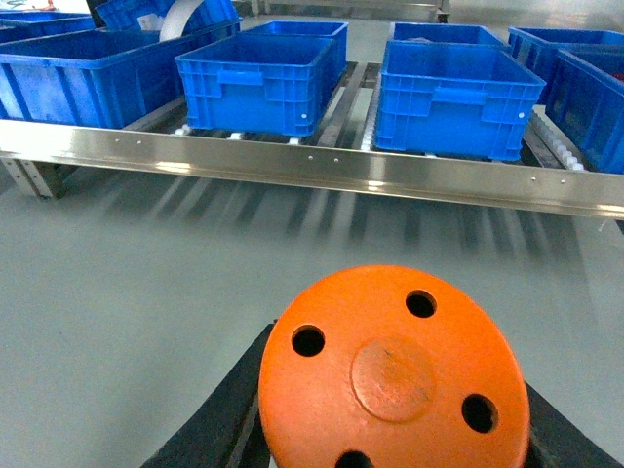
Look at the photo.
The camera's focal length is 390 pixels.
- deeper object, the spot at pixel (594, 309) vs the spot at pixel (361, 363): the spot at pixel (594, 309)
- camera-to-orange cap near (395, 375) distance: 66 millimeters
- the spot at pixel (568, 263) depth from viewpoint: 1081 millimeters
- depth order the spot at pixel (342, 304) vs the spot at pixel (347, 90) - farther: the spot at pixel (347, 90)
